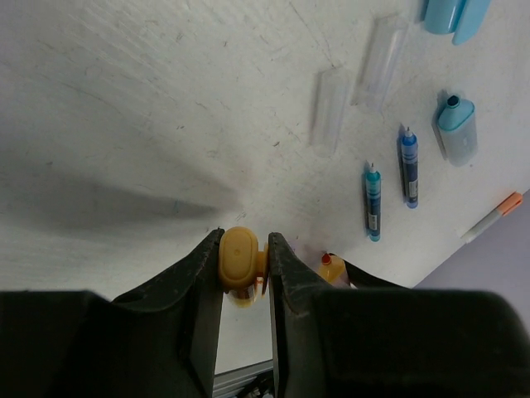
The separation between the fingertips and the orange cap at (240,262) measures 2.9 cm.
